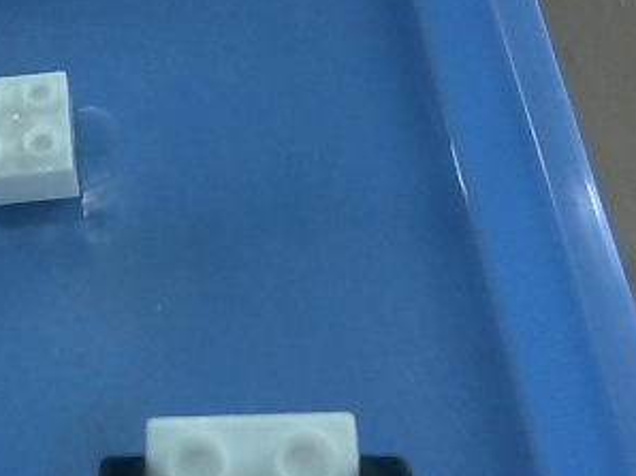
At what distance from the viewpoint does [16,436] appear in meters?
0.258

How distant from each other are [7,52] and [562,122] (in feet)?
0.543

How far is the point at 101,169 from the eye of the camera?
289mm

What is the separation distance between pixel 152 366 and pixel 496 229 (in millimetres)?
103

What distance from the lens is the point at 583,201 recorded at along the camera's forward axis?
0.877 feet

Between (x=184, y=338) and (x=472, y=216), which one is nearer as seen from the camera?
(x=184, y=338)

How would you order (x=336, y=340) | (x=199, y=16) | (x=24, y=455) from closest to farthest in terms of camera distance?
1. (x=24, y=455)
2. (x=336, y=340)
3. (x=199, y=16)

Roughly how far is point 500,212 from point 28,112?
0.444 ft

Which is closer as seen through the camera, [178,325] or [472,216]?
[178,325]

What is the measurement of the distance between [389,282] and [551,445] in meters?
0.058

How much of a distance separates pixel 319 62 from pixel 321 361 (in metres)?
0.095

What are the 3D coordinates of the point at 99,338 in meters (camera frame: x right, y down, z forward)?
(-0.060, 0.028, 0.270)

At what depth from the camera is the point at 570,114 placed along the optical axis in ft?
0.907

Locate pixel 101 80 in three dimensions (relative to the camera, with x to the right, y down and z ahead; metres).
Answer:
(-0.067, -0.049, 0.300)

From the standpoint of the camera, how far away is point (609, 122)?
0.316 m

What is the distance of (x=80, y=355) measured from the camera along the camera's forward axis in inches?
10.53

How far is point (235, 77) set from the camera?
0.305 meters

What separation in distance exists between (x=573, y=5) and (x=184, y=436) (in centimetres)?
23.2

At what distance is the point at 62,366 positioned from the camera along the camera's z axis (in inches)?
10.47

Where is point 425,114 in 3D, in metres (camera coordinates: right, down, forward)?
(0.032, -0.038, 0.307)

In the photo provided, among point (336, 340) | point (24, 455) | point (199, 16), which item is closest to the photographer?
point (24, 455)

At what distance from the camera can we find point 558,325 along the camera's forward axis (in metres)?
0.267
